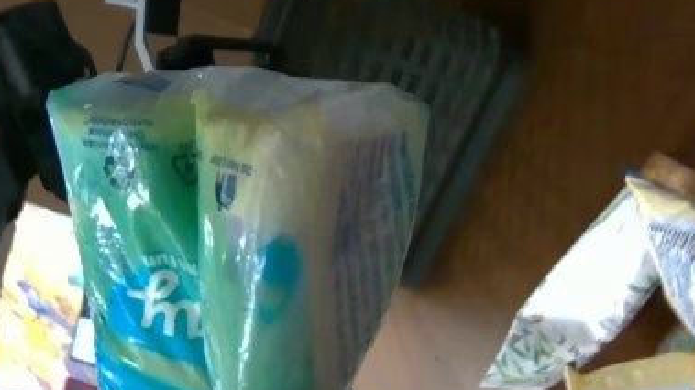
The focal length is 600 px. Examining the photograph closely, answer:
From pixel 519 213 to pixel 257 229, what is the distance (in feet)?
1.920

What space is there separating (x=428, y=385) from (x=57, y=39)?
509 millimetres

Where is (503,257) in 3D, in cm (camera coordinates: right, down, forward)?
(15.4, 6.3, 62.5)

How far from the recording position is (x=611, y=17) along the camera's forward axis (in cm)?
60.1

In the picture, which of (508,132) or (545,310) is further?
(508,132)

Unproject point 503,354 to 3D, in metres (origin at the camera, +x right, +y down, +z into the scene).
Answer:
(0.120, 0.125, 0.482)

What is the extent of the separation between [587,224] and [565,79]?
0.573 feet

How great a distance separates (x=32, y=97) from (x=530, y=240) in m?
0.457

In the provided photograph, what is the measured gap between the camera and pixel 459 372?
62.1cm

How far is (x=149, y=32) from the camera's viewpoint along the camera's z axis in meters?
0.409

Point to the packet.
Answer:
(237, 251)

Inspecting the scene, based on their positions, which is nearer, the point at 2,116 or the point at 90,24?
the point at 2,116

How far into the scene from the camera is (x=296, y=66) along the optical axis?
0.626 metres

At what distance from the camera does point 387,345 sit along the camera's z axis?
79.1cm

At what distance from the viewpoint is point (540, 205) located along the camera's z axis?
23.52 inches

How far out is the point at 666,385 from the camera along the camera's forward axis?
13.98 inches

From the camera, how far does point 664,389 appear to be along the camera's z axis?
35.4 cm

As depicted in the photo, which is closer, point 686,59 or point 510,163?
point 686,59
